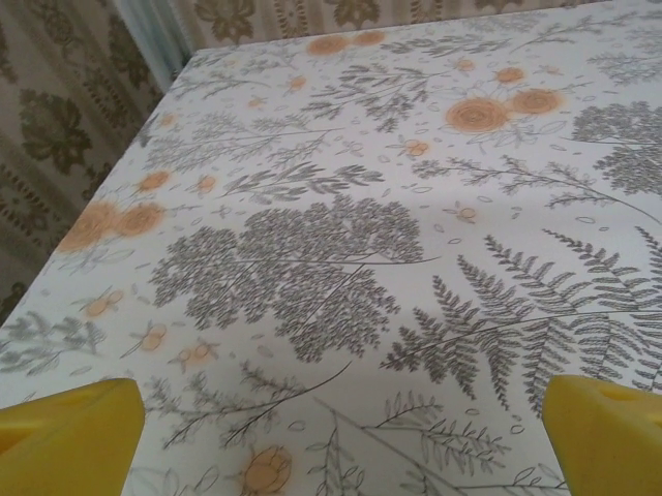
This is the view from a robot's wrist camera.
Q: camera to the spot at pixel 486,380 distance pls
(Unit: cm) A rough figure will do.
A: 17 cm
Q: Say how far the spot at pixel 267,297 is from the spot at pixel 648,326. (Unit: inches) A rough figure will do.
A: 7 in
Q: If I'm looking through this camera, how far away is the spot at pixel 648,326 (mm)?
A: 170 mm
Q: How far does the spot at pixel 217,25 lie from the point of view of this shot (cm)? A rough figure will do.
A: 45 cm
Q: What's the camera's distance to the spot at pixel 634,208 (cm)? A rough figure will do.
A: 21 cm
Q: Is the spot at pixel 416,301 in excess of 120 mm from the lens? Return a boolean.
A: true
